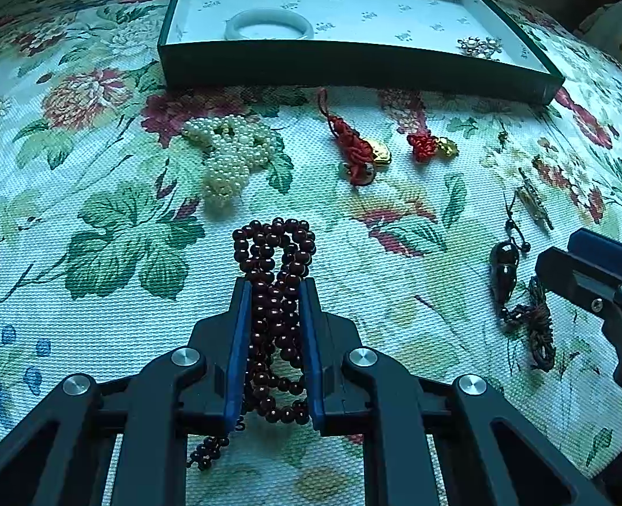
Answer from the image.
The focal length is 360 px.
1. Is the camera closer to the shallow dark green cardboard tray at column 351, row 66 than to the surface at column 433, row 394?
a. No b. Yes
a. No
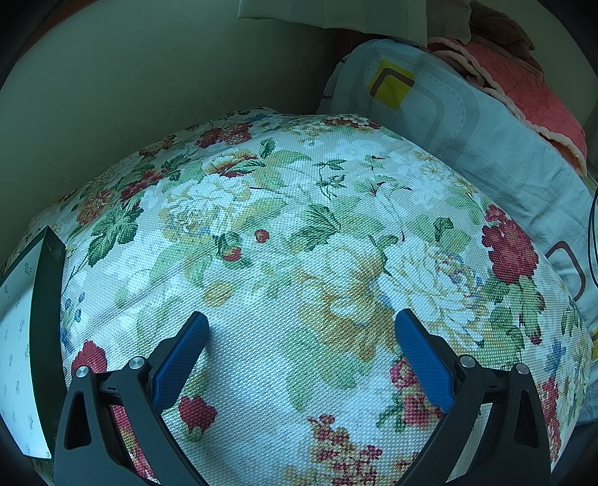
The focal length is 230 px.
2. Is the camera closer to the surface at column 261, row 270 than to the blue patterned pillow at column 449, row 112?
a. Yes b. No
a. Yes
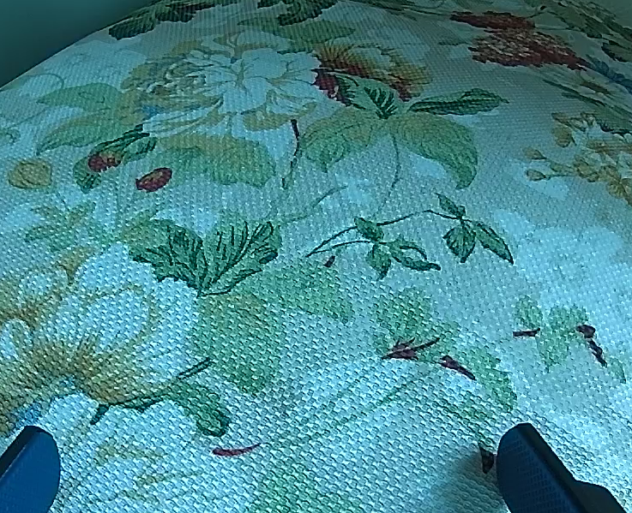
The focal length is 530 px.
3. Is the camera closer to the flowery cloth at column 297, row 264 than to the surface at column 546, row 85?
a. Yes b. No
a. Yes
